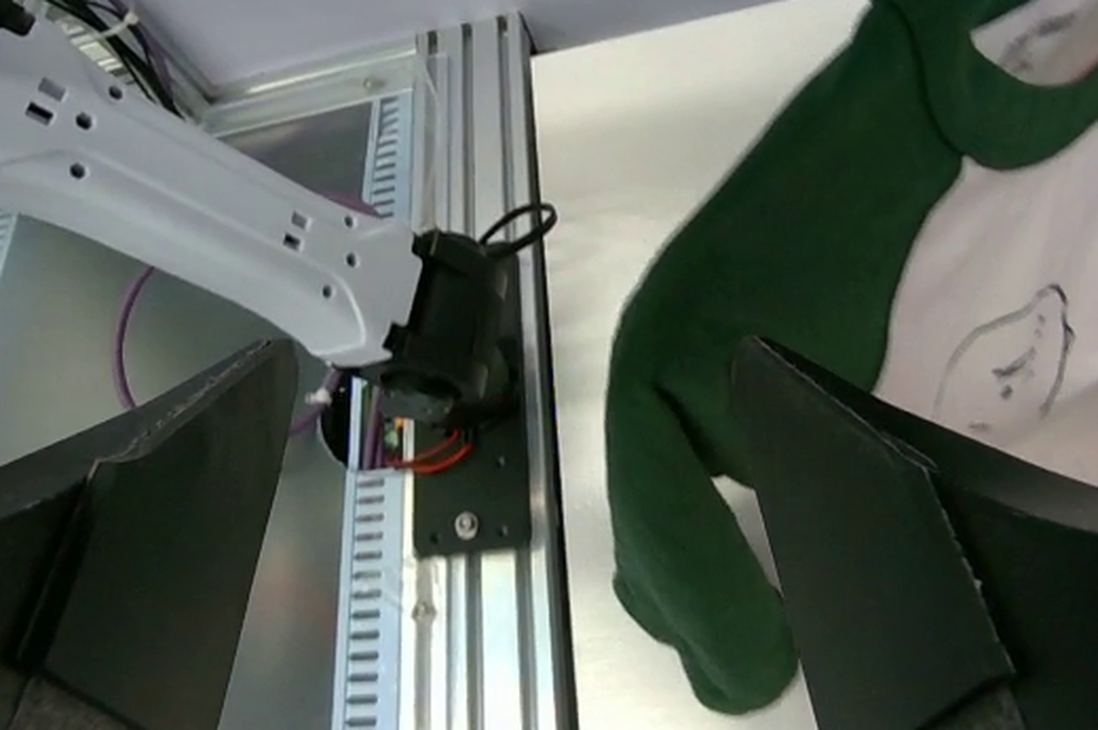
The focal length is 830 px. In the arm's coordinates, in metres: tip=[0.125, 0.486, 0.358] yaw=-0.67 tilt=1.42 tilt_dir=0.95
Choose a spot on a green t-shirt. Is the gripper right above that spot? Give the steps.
Green t-shirt: pixel (794, 254)
Spot straight below the gripper: (691, 613)
Offset right in the picture ≈ 0.056 m
Offset up in the picture ≈ 0.035 m
Picture right, in the arm's axes = (cos(yaw), sin(yaw)) = (cos(-0.67), sin(-0.67)) = (0.784, -0.621)
Picture up, in the arm's axes = (-sin(yaw), cos(yaw)) = (0.621, 0.784)
Move = offset right × picture right + offset up × picture up = 0.056 × (0.784, -0.621) + 0.035 × (0.621, 0.784) = (0.066, -0.007) m
Goal = tip + move = (0.125, 0.486) + (0.066, -0.007) = (0.191, 0.479) m
Length of the move = √(0.066² + (-0.007)²) = 0.066 m
Lined up (within 0.02 m)? 0.066 ≥ 0.02, so no
